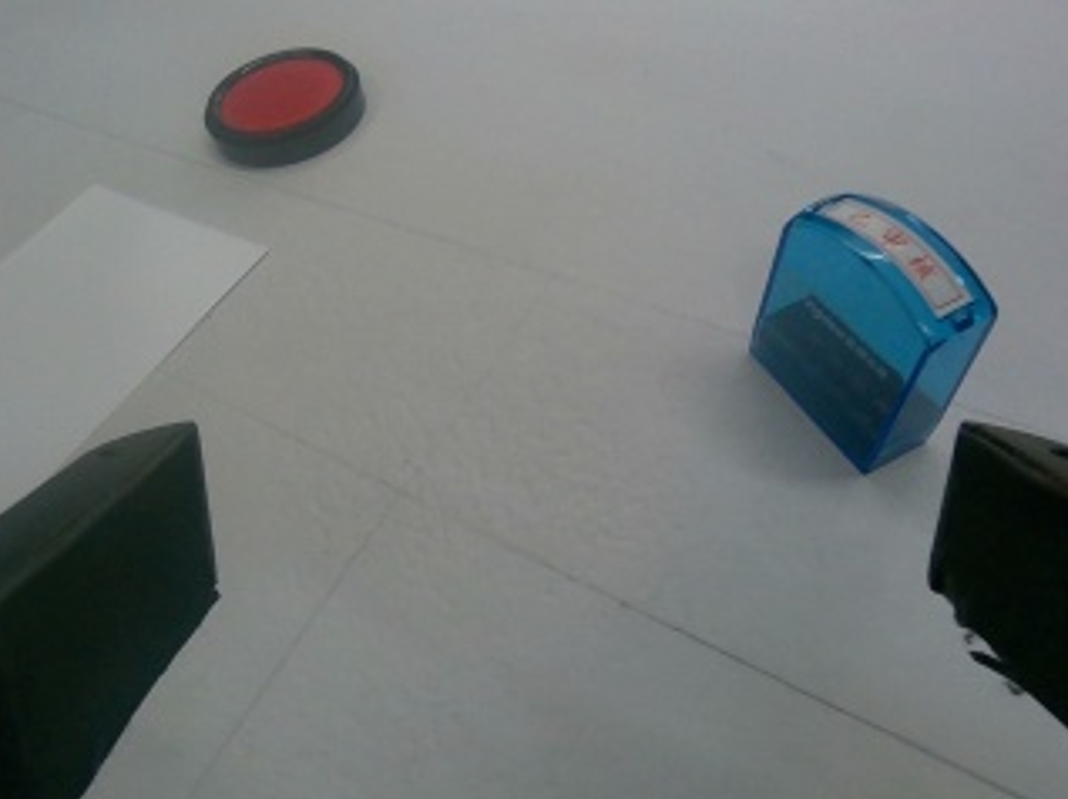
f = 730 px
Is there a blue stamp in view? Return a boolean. true
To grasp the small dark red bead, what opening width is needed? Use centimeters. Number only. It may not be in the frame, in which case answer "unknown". unknown
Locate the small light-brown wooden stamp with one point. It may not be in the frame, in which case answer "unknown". unknown
